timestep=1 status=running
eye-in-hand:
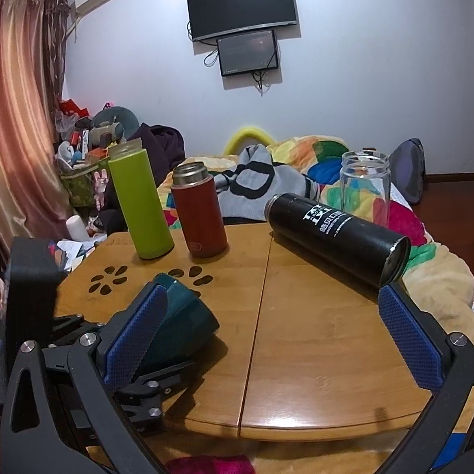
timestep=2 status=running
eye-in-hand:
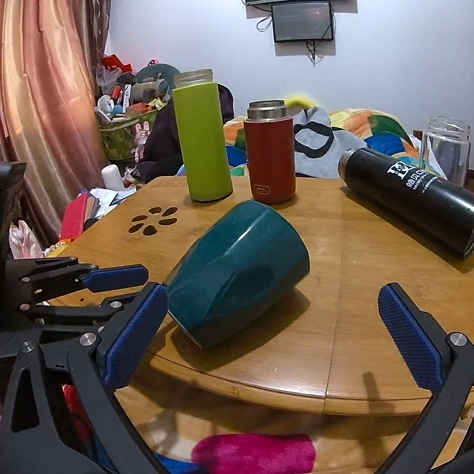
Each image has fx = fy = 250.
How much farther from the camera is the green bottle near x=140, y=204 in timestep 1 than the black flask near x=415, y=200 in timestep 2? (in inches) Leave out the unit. 3.9
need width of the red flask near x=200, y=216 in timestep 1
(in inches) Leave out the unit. 2.3
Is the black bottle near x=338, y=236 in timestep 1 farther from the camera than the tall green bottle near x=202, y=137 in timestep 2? no
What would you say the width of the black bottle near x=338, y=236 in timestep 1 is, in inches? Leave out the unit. 2.3
